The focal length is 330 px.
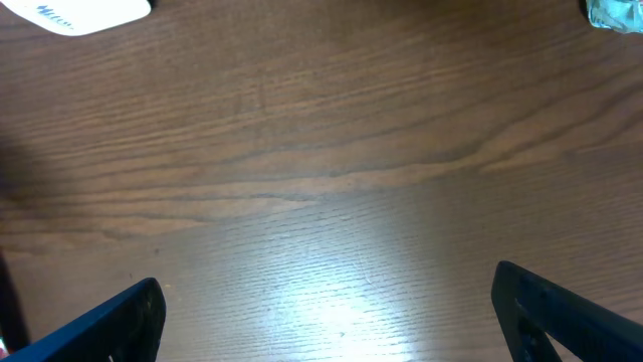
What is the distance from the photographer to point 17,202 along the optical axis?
0.312 m

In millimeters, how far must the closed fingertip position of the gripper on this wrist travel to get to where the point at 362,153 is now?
196

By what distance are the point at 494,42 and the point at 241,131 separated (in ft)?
0.720

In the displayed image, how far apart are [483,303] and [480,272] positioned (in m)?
0.030

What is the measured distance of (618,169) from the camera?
26.4cm

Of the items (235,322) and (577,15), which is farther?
(235,322)

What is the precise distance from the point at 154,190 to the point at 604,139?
1.269 feet

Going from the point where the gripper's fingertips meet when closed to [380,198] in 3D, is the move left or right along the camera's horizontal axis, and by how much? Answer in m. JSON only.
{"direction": "right", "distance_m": 0.054}

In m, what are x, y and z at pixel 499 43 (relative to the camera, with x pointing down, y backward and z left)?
(-0.108, -0.257, -0.144)

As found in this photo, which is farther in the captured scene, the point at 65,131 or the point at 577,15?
the point at 65,131

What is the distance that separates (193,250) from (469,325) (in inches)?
10.36

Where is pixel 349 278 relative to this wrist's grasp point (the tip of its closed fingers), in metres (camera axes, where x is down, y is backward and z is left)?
(0.055, -0.202, -0.028)

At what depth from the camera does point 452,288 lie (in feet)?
0.951

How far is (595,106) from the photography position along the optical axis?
258mm

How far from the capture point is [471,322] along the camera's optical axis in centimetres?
29.3

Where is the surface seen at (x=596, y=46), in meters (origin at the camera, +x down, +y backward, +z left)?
(-0.103, -0.251, -0.216)

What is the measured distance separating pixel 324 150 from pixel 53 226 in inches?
10.75

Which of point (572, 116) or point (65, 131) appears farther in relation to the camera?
point (65, 131)

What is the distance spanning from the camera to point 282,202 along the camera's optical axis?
0.955 feet

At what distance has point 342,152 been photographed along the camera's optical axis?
0.280 m

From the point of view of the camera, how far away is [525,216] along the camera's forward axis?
0.275m

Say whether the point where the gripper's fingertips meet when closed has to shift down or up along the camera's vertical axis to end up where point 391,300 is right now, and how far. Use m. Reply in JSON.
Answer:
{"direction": "down", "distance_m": 0.075}

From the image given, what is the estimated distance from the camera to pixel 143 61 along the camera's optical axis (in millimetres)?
283

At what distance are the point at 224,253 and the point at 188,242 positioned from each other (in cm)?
3.6

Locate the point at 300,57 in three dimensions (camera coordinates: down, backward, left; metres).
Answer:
(-0.101, -0.271, 0.015)
